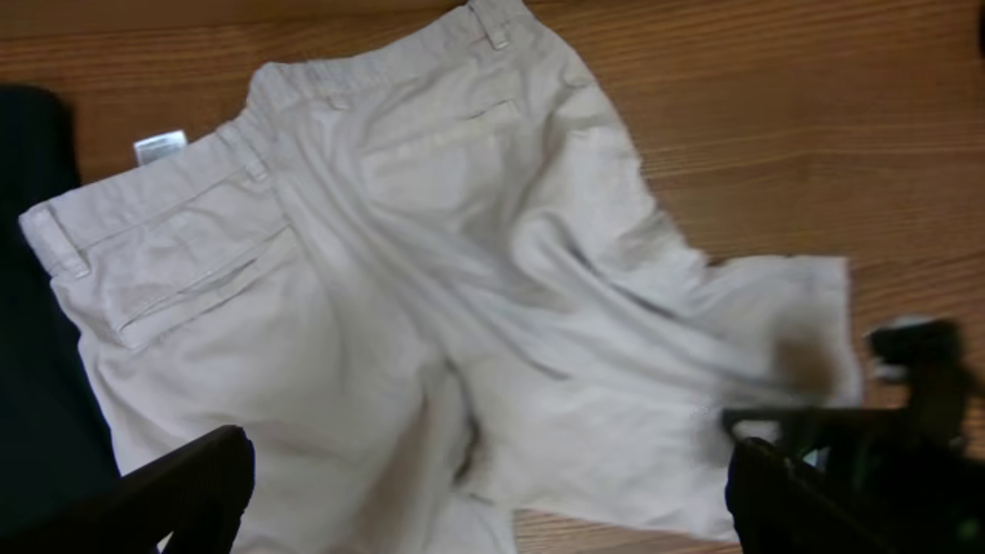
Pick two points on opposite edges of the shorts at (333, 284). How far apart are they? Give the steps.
Actual span ≈ 59.8 cm
Endpoints: (58, 300), (824, 257)
Apparent span = √((824 − 58)² + (300 − 257)²) = 767 px
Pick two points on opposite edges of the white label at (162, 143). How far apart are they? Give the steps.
Actual span ≈ 3.9 cm
Endpoints: (137, 155), (183, 135)
Apparent span = √((183 − 137)² + (155 − 135)²) = 50 px
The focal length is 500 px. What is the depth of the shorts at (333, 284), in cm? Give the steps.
Depth = focal length × actual span / apparent span = 500 × 59.8 / 767 = 39.0 cm
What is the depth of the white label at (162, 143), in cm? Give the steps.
Depth = focal length × actual span / apparent span = 500 × 3.9 / 50 = 39.0 cm
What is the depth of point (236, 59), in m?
0.401
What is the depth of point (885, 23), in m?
0.454
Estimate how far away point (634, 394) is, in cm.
39.8
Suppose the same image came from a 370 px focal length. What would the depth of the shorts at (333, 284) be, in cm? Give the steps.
Depth = focal length × actual span / apparent span = 370 × 59.8 / 767 = 28.8 cm
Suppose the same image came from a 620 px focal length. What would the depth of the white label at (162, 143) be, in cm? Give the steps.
Depth = focal length × actual span / apparent span = 620 × 3.9 / 50 = 48.4 cm
